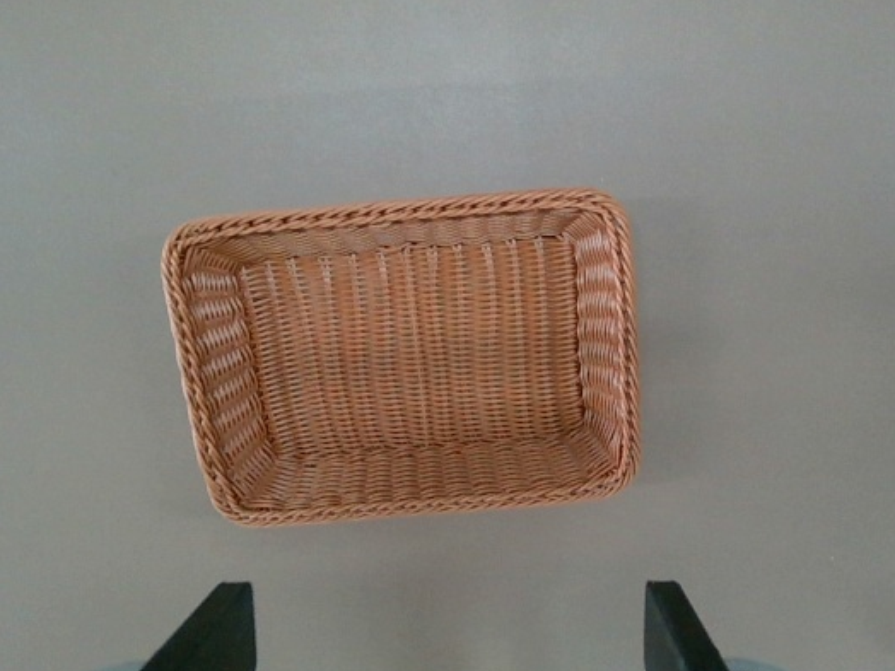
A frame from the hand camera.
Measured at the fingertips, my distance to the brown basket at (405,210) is 354mm.
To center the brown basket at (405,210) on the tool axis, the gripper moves 54mm to the left and 131mm up.
